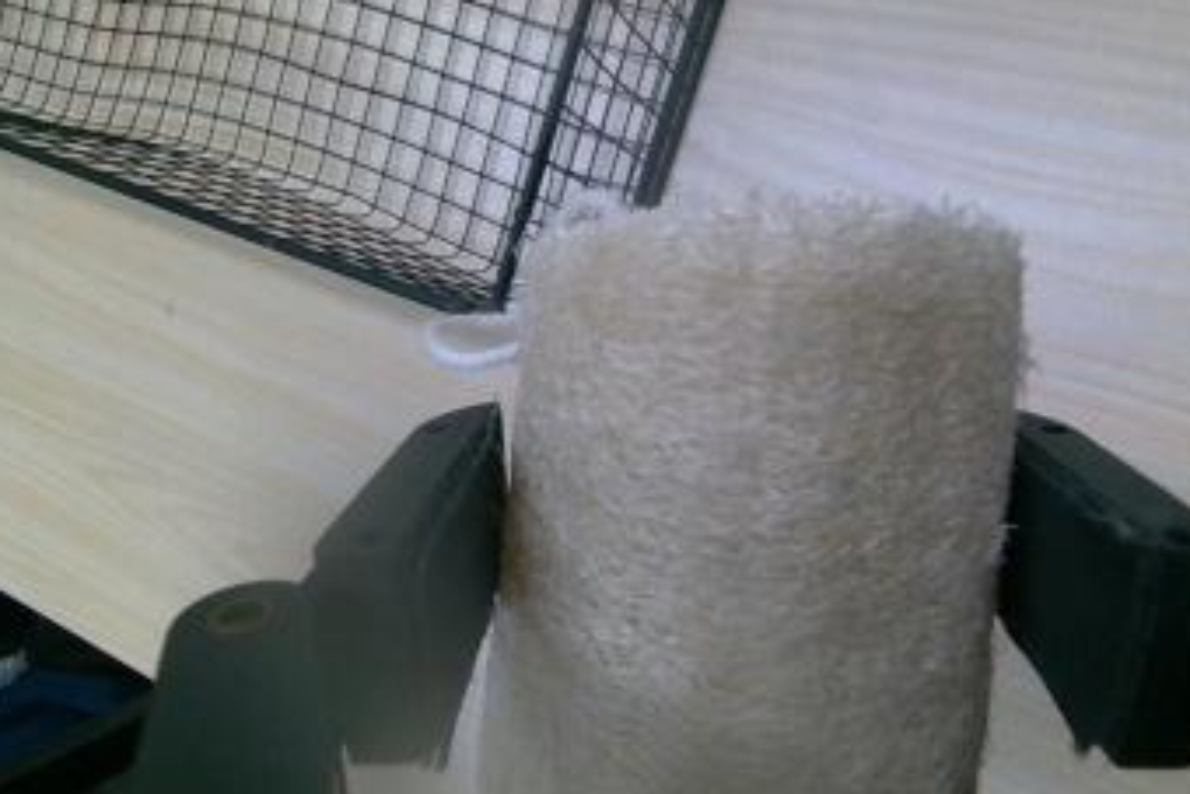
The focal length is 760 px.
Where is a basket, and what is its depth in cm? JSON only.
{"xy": [365, 124], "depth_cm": 26.2}
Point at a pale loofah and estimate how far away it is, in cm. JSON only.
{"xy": [736, 669], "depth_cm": 7.1}
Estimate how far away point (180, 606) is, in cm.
30.7
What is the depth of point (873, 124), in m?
0.210
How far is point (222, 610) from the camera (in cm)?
6.5
